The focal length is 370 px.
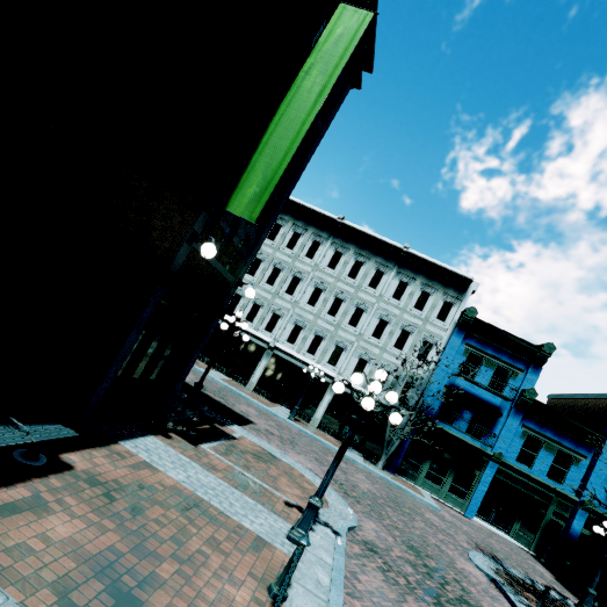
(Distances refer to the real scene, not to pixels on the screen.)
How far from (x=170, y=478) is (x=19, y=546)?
10.5ft

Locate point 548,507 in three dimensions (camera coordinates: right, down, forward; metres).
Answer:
(14.18, 11.86, 20.73)

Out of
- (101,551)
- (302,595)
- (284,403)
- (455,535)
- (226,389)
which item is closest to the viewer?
(101,551)

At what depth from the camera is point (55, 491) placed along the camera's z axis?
15.5 ft

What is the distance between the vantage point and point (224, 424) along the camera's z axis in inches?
495

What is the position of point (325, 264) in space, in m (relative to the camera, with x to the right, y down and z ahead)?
(1.58, -2.71, 26.70)

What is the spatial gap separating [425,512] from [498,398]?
9.61 metres

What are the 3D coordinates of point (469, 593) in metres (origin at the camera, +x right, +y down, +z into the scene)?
(4.39, 7.68, 9.30)

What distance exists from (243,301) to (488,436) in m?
18.3

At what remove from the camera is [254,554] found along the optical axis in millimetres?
5688

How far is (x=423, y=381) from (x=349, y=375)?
4723mm

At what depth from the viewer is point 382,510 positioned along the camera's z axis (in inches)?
511

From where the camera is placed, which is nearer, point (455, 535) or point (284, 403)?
point (455, 535)

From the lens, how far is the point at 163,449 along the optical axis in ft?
25.5

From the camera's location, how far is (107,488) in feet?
17.7

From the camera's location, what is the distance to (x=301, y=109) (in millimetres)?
7757

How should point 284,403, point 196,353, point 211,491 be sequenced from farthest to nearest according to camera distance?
point 284,403, point 196,353, point 211,491

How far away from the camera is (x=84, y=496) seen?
4.93 metres

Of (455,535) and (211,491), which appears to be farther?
(455,535)

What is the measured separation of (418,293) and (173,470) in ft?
70.0

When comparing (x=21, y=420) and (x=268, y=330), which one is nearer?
(x=21, y=420)

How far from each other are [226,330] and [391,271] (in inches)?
635

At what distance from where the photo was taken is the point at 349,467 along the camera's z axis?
17.7 m
